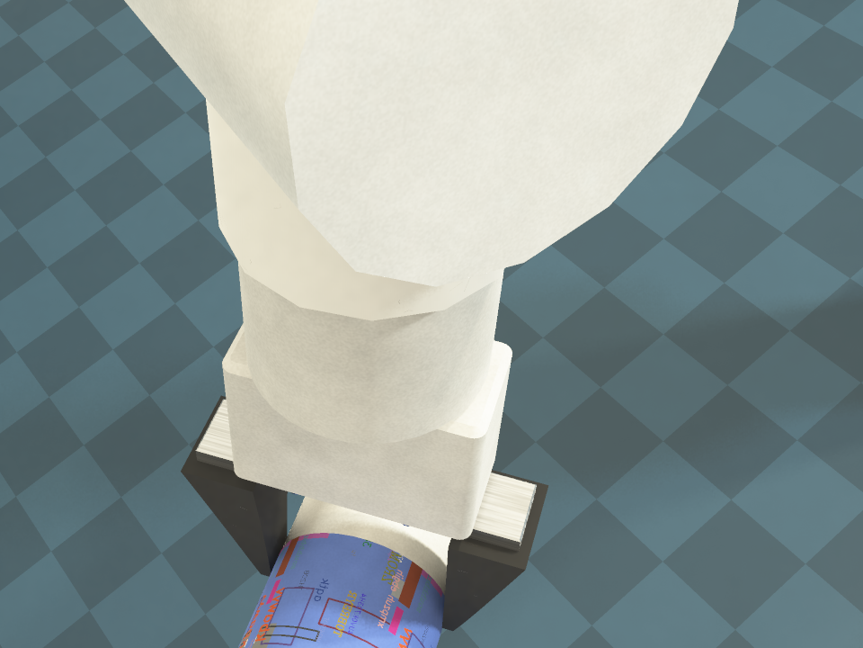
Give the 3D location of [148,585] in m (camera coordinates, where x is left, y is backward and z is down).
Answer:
(0.167, -0.707, 0.154)

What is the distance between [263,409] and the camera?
0.318 meters

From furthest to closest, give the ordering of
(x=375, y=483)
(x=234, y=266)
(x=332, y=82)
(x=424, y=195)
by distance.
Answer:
(x=234, y=266)
(x=375, y=483)
(x=424, y=195)
(x=332, y=82)

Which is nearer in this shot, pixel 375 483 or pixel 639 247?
pixel 375 483

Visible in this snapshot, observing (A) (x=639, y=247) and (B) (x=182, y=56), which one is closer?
(B) (x=182, y=56)

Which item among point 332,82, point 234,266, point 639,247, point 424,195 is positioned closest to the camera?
point 332,82

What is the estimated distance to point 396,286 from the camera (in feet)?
0.812

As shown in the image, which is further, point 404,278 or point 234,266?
point 234,266

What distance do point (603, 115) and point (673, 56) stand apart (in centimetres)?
1.7

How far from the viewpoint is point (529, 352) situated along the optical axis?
743 millimetres

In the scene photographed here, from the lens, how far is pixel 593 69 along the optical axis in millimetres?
206

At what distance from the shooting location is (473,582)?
36.0 cm

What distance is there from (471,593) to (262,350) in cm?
12.4

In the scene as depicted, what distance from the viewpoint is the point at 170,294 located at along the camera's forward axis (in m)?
0.834

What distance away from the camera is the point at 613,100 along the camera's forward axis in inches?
8.44

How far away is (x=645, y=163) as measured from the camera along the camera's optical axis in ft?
0.761

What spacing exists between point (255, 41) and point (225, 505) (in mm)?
217

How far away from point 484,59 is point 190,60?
0.174 feet

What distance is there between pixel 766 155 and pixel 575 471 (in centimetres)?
26.0

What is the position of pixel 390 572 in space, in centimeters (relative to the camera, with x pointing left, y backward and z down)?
(1.3, -37.8, 7.9)

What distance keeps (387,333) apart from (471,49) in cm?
8.9

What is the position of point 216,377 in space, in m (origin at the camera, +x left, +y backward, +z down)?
(0.141, -0.784, 0.035)

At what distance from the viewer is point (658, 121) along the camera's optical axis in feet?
0.740
